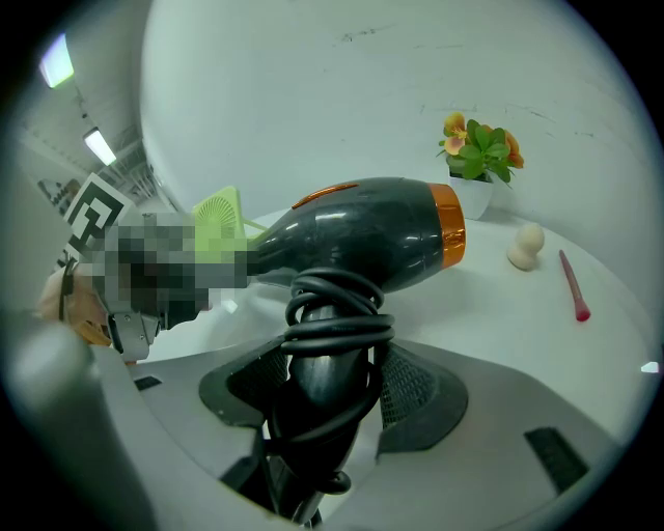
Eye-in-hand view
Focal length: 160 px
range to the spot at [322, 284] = 3.0 in.
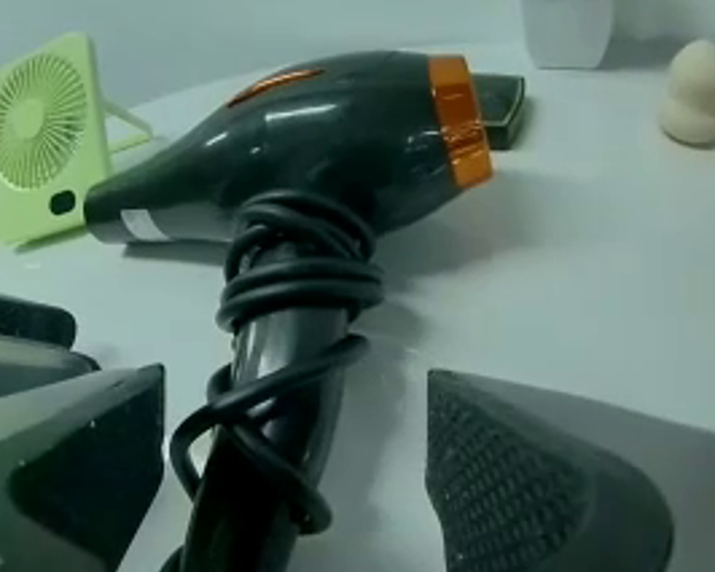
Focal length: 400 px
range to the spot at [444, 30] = 12.4 in.
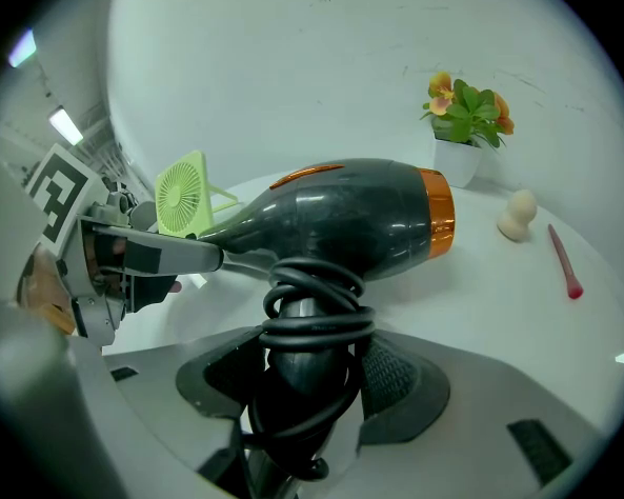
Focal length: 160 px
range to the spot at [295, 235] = 3.4 in.
